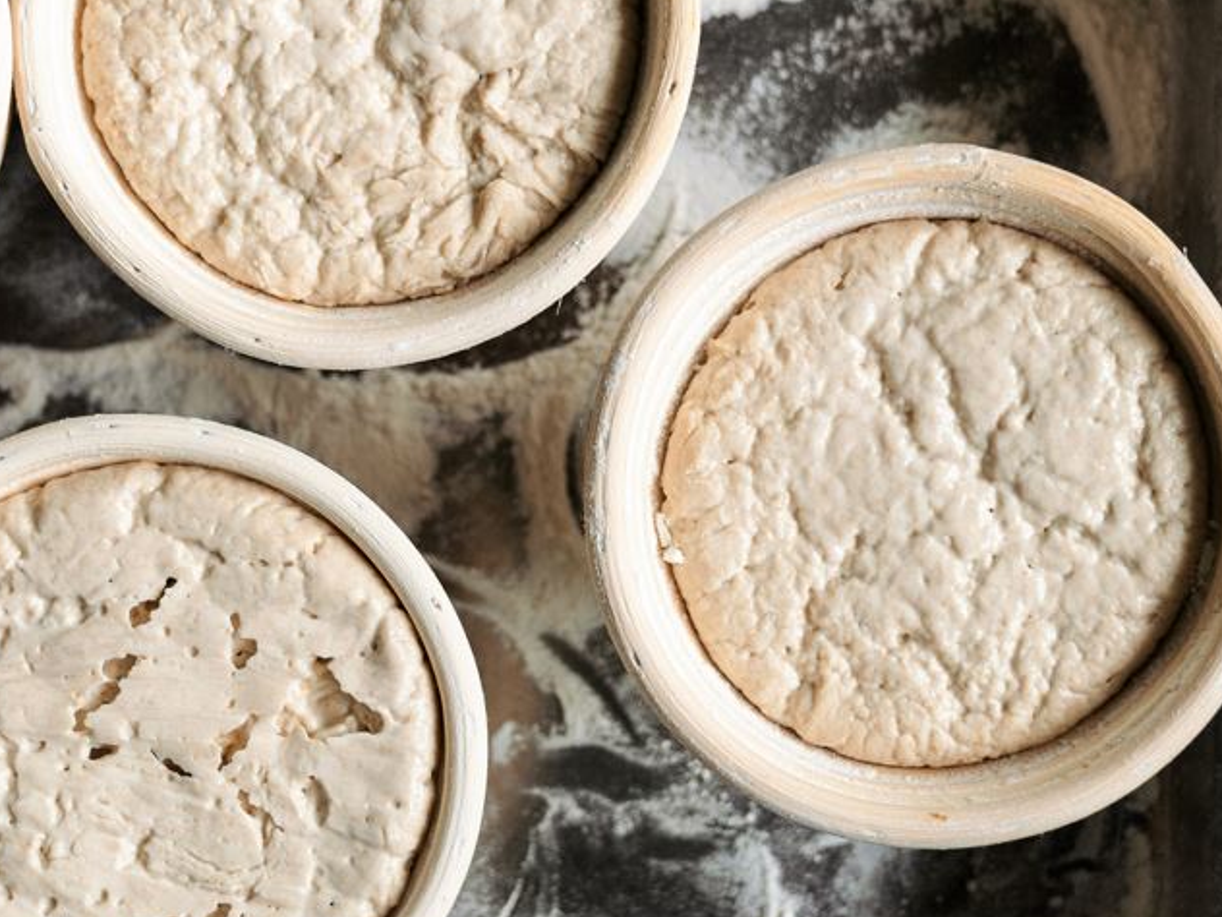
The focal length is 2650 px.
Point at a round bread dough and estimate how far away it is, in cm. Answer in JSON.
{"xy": [149, 747], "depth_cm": 70.4}
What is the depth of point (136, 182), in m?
0.71
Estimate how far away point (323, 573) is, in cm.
70.4
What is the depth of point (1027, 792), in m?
0.70
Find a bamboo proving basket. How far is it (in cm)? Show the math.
Position in the image: (1004, 778)
Endpoints: (708, 227), (1143, 778)
Span in the image = √((1143 - 708)² + (778 - 227)²) = 702 px
True span ≈ 18.4 cm
Depth = focal length × true span / span in the image = 2650 × 18.4 / 702 = 69.5 cm
